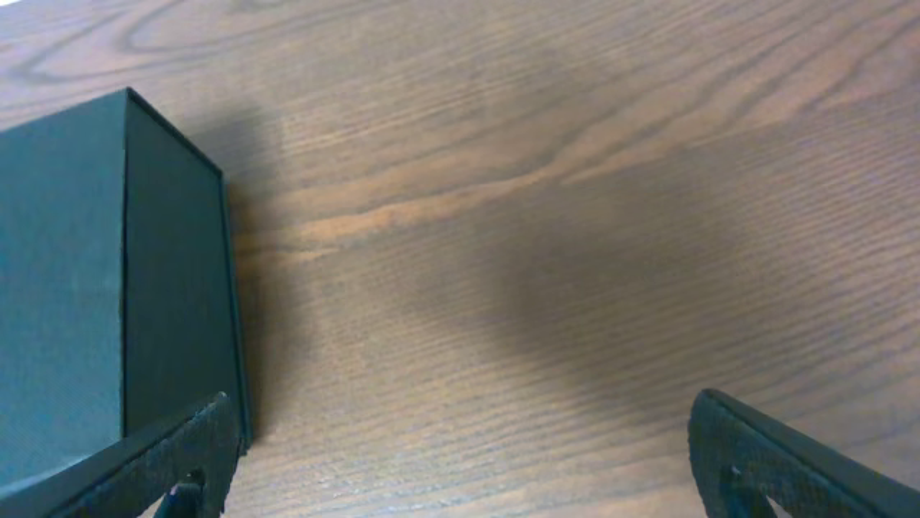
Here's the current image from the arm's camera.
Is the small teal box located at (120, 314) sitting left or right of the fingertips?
Left
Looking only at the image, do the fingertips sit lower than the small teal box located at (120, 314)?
Yes
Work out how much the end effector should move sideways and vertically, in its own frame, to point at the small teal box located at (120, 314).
13.6 cm left, 2.7 cm down
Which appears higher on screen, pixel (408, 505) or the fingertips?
The fingertips
